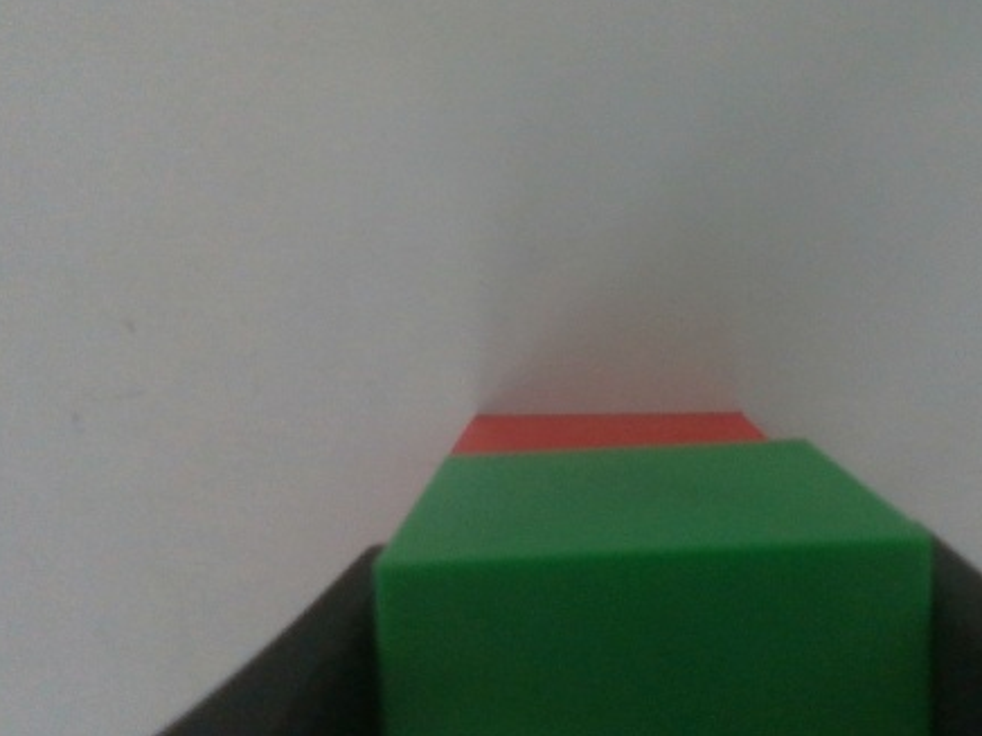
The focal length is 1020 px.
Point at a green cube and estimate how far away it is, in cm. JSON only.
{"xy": [656, 602], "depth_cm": 10.1}
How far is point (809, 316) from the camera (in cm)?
19.0
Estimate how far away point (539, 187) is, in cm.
18.3
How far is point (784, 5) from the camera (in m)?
0.187
